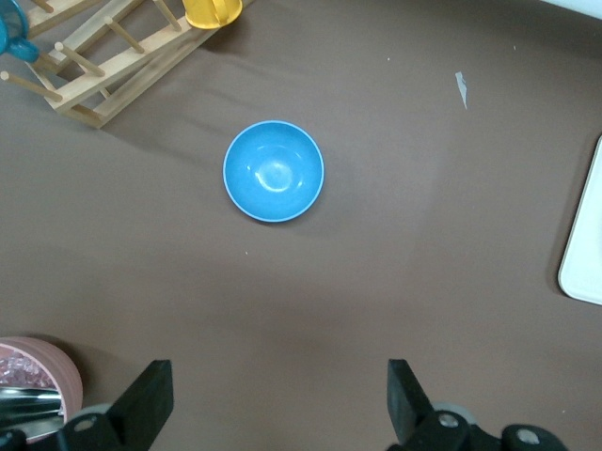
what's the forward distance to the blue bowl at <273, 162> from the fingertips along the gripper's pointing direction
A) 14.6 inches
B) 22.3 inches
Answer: A
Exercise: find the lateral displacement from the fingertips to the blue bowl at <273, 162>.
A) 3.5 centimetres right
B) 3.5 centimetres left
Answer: B
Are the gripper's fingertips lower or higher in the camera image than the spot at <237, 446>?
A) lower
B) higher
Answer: B
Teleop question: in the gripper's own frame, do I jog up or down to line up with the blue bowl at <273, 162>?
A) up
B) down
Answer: A
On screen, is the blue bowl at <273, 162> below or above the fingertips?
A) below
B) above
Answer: B
